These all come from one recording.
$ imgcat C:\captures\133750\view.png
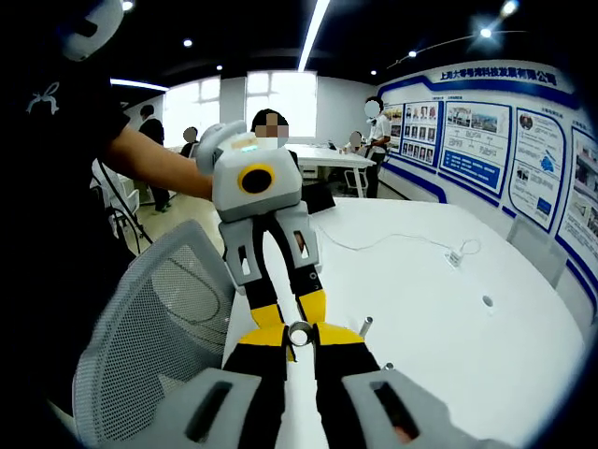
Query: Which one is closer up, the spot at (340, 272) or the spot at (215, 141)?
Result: The spot at (215, 141), I think.
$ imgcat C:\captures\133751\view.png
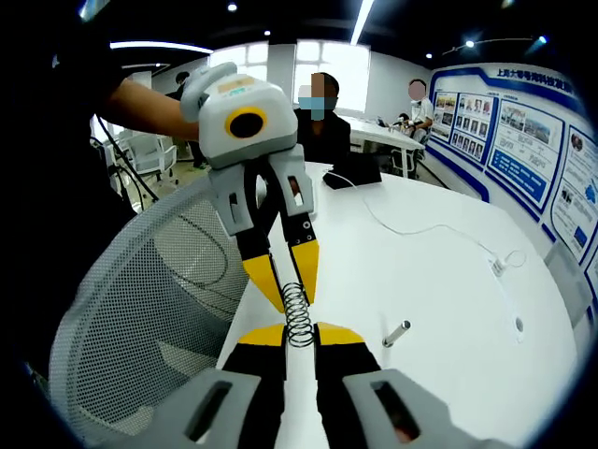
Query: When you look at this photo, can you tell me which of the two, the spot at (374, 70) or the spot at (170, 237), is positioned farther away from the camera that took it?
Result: I'd go with the spot at (374, 70).
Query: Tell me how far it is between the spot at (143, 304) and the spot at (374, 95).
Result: Best guess: 488.9 cm.
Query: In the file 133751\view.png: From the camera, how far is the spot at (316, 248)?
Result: The camera is 14.7 cm from the spot at (316, 248).
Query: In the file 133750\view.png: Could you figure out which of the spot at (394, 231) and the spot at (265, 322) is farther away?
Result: The spot at (394, 231) is the farther one.
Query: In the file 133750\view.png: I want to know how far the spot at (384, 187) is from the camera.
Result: I'd say 411.6 cm.
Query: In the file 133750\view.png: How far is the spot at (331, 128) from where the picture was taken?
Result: It's about 423.2 cm away.
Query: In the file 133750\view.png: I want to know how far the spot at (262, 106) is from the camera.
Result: 392.8 cm.
